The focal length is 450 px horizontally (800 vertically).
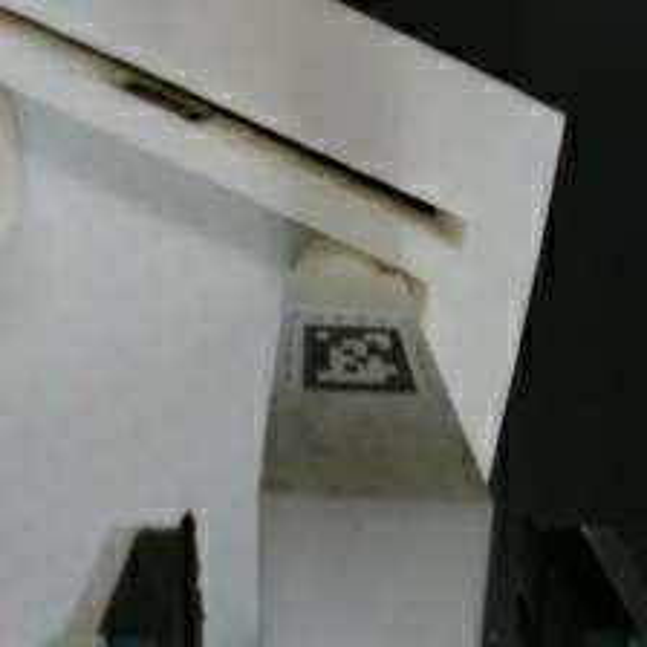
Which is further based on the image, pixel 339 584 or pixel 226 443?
pixel 226 443

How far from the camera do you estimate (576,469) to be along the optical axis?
16.3 cm

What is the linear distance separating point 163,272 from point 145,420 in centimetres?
3.0

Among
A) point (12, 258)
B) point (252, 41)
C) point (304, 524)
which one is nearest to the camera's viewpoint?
point (304, 524)

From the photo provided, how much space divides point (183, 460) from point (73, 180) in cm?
6.0

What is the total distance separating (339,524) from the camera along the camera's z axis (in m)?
0.061

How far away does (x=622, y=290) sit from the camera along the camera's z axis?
153mm

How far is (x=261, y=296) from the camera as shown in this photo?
148 mm

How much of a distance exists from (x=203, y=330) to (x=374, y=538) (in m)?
0.099

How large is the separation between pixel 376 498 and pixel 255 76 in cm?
7.3

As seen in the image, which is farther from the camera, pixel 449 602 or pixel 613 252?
pixel 613 252

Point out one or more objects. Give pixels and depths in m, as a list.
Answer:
- tabletop (116,319): 0.147 m
- leg post (356,391): 0.080 m

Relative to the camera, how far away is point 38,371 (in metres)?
0.148

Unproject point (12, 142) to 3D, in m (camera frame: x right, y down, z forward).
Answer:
(-0.092, -0.029, 0.133)

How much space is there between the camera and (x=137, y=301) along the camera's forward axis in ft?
0.478

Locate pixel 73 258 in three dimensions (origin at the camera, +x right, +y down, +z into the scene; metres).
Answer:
(-0.079, -0.011, 0.143)

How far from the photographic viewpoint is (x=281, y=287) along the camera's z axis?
5.80 inches

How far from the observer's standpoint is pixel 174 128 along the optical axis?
0.113 m
